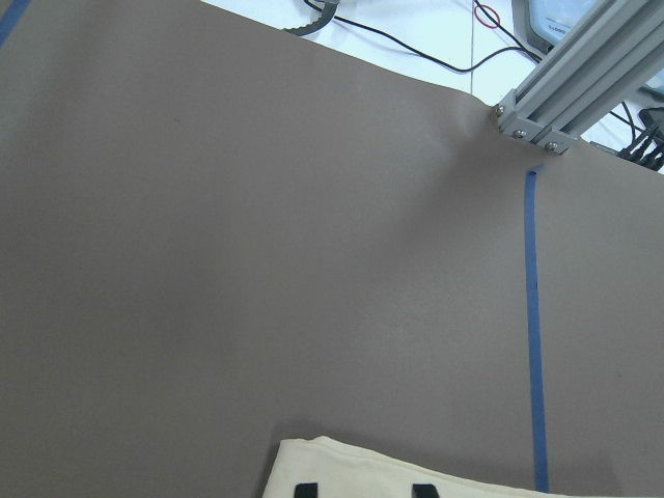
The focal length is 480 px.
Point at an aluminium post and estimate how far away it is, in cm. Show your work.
Pixel: (581, 74)
Opposite edges: (559, 43), (618, 102)
Apparent span = √((618 − 559)² + (102 − 43)²) = 83 px
True span ≈ 6.5 cm
Distance from the camera = focal length × true span / apparent span = 480 × 6.5 / 83 = 37.6 cm
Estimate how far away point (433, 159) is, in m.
0.382
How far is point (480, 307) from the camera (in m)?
0.338
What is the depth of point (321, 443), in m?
0.265
